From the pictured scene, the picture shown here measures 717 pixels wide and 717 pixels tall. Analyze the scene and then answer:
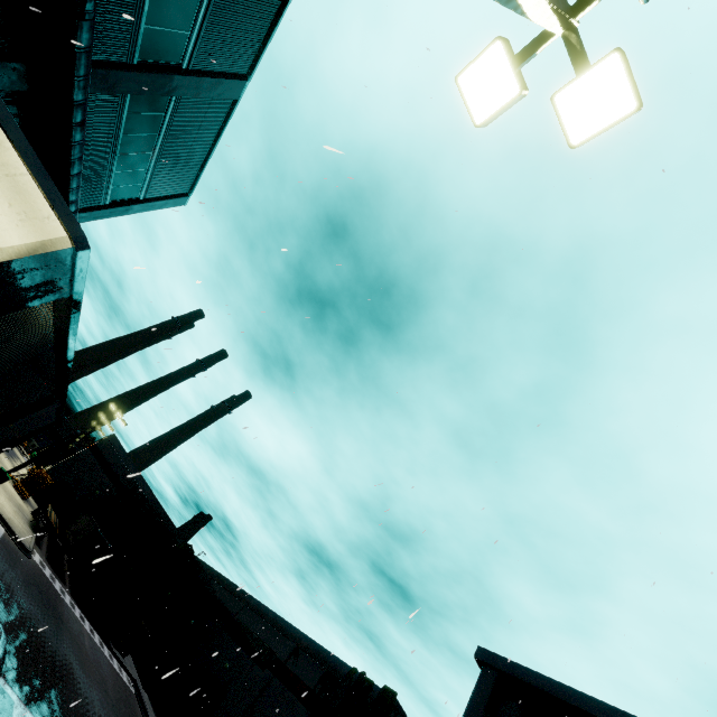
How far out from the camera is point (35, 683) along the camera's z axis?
47.3ft

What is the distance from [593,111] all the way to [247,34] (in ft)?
41.8

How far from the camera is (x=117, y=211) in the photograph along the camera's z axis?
17344 mm

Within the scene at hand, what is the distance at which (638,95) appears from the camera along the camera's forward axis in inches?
146

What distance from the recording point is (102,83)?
34.9 ft

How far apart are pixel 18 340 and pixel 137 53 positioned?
37.2ft

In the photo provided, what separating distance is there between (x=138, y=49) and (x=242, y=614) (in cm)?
4461

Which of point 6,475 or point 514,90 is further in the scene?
point 6,475

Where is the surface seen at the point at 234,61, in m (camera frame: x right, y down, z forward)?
(-4.34, -10.42, 12.55)

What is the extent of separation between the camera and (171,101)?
12.9 m

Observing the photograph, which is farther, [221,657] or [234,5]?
[221,657]

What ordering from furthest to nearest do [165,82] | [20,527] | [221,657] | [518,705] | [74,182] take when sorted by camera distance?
[221,657] > [20,527] > [518,705] > [74,182] > [165,82]

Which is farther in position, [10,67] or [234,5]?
[234,5]

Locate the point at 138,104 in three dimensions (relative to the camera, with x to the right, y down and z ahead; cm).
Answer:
(-765, -881, 1245)

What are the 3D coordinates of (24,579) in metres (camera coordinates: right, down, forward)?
(-20.39, 13.49, 21.86)

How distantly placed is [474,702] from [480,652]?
8.20 feet

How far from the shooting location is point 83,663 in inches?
868

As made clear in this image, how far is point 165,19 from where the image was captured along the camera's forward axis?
399 inches

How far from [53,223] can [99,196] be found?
59.5 ft

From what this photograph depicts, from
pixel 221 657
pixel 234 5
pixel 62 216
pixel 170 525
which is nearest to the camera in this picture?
pixel 62 216

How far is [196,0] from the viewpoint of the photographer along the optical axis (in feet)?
33.0

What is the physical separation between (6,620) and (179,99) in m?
22.9

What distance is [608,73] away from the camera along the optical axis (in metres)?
3.78
